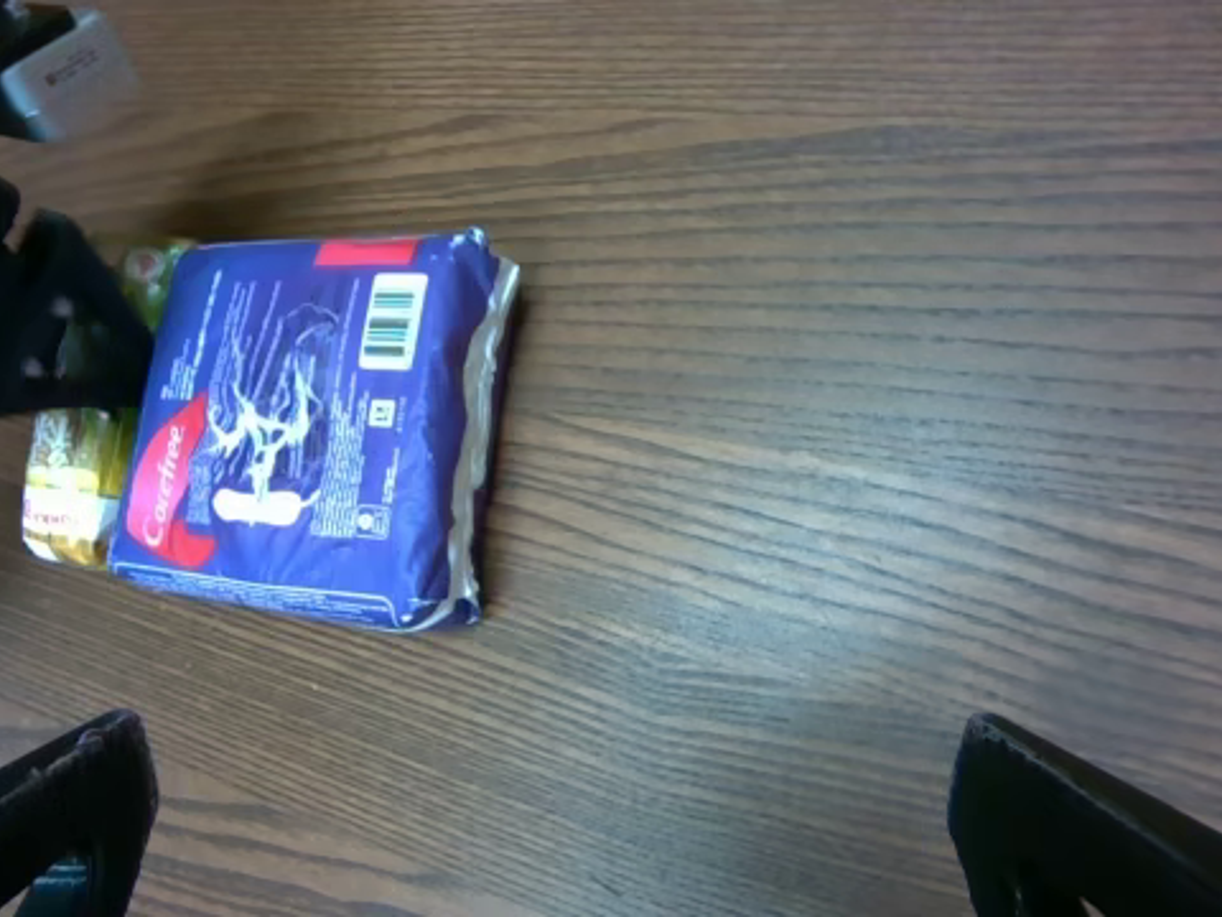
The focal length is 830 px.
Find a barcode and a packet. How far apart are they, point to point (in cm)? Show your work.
Barcode: pixel (398, 289), depth: about 26.7 cm
Packet: pixel (327, 380), depth: about 26.5 cm
Difference in the image plane: about 3.7 cm
Depth difference = 26.7 - 26.5 = 0.2 cm
Total distance = sqrt(difference in the image plane^2 + depth difference^2) = sqrt(3.7^2 + 0.2^2) = 3.7 cm
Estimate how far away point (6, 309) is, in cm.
25.9
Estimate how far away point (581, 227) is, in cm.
31.6
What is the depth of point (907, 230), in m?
0.277
